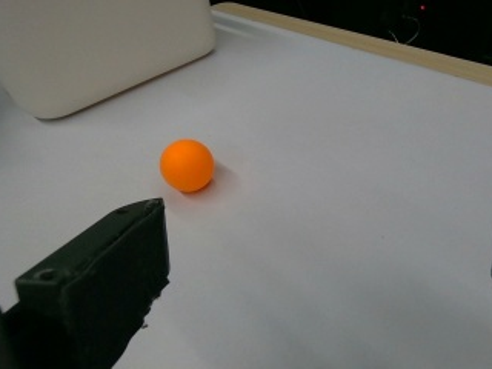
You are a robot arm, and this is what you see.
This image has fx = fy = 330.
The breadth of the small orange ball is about 3.8 centimetres.
